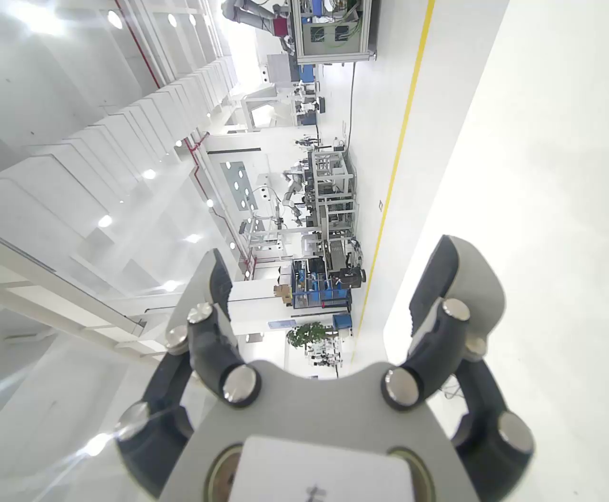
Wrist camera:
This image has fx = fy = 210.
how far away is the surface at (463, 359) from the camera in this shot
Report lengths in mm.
77 millimetres, roughly.

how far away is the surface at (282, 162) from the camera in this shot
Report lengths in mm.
6834 millimetres, roughly.

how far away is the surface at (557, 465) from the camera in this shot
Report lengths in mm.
209 millimetres, roughly.

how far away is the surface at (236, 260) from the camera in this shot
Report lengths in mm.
7863 millimetres, roughly.

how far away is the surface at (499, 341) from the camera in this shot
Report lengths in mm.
276 millimetres, roughly.

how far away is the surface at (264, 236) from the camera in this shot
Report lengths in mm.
5146 millimetres, roughly.

